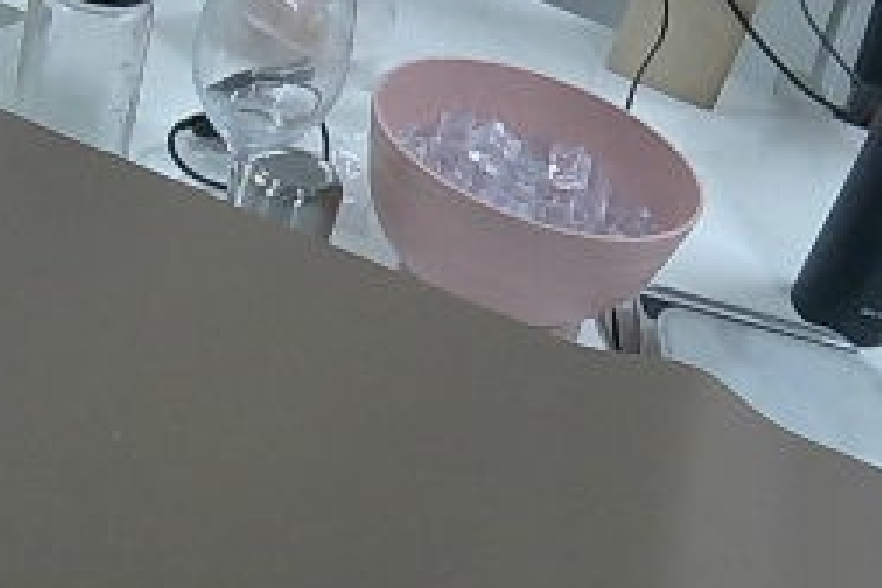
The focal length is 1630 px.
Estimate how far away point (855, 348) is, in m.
1.002
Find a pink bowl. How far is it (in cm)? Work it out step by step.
Location: (477, 250)
Edge pixels: (373, 132), (671, 254)
Span in the image = √((671 - 373)² + (254 - 132)²) = 322 px
Real span ≈ 17.1 cm
Depth = focal length × real span / span in the image = 1630 × 17.1 / 322 = 86.6 cm
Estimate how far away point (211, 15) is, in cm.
77.8
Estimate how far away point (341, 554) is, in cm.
57.1
